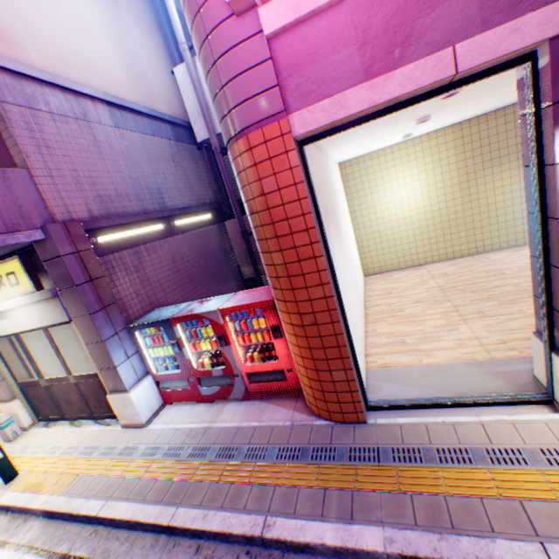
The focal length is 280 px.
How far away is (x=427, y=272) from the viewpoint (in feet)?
31.6

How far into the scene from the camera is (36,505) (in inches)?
186

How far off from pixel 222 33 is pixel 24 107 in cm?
438

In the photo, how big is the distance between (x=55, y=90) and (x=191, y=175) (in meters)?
4.29

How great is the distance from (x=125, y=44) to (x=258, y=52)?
24.5ft

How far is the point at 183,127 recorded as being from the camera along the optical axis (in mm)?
9797

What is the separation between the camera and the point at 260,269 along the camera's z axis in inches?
376

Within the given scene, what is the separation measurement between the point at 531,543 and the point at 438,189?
372 inches

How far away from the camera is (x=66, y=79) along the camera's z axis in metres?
5.98

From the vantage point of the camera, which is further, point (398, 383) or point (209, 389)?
point (209, 389)

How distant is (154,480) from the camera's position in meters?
4.49

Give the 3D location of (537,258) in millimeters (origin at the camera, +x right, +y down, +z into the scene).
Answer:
(3126, -249, 3385)

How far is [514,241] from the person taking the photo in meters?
9.46

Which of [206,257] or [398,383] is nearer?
[398,383]

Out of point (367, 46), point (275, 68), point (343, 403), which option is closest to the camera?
point (367, 46)

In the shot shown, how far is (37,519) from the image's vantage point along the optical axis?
468 centimetres

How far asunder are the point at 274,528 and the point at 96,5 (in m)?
11.7

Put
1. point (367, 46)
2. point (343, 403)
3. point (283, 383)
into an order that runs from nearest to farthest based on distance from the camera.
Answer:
1. point (367, 46)
2. point (343, 403)
3. point (283, 383)

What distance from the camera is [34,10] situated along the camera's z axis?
5609 mm

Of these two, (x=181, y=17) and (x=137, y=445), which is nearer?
(x=137, y=445)

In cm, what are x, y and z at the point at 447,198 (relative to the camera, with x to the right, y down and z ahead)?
(577, -277, 959)

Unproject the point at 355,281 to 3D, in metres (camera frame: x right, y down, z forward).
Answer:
(2.02, 0.06, 7.46)

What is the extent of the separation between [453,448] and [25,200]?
7.61 meters
